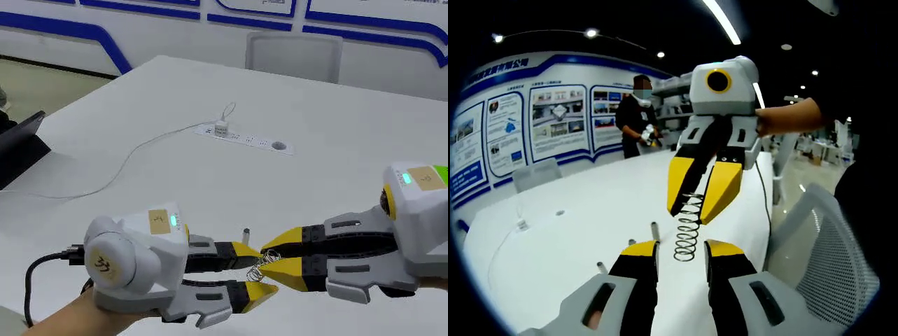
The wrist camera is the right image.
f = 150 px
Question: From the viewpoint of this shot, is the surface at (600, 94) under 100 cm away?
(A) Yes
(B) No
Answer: (B) No

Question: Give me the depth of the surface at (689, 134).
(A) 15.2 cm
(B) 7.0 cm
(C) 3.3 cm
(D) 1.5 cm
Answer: (A) 15.2 cm

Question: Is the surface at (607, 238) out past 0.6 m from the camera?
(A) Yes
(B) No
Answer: (B) No

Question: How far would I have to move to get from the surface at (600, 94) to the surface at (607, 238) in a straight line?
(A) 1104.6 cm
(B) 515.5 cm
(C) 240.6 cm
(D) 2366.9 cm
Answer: (C) 240.6 cm

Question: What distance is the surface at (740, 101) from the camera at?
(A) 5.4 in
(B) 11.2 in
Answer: (A) 5.4 in

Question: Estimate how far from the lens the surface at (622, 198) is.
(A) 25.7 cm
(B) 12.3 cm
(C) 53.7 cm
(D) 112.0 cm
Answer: (C) 53.7 cm

